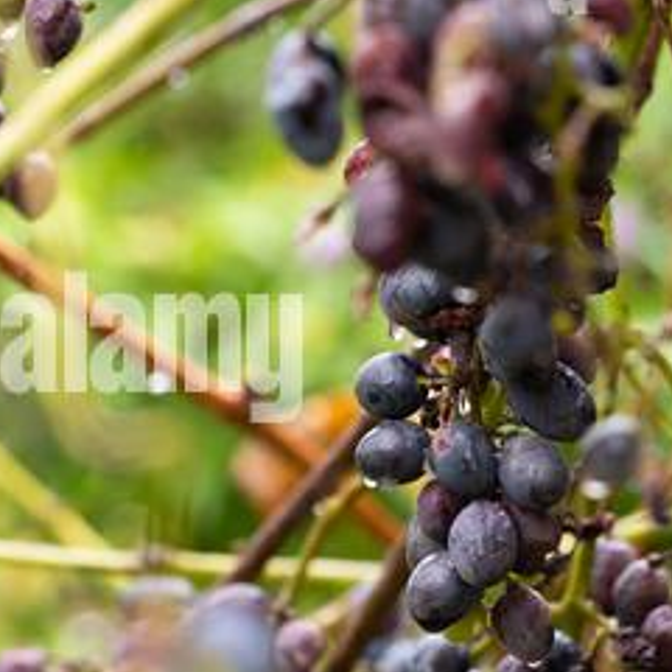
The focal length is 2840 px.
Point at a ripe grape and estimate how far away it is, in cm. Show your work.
Position in the image: (483, 544)
Opposite edges: (480, 586), (485, 502)
Apparent size = √((485 - 480)² + (586 - 502)²) = 84 px
True size ≈ 1.3 cm
Depth = focal length × true size / apparent size = 2840 × 1.3 / 84 = 44.0 cm
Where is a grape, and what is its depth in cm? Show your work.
Position in the image: (306, 96)
Opposite edges: (298, 32), (317, 163)
Apparent size = √((317 - 298)² + (163 - 32)²) = 132 px
True size ≈ 1.8 cm
Depth = focal length × true size / apparent size = 2840 × 1.8 / 132 = 38.7 cm
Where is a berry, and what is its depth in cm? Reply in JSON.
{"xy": [51, 23], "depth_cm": 45.8}
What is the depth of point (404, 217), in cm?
35.6
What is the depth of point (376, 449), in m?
0.45
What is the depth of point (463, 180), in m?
0.35
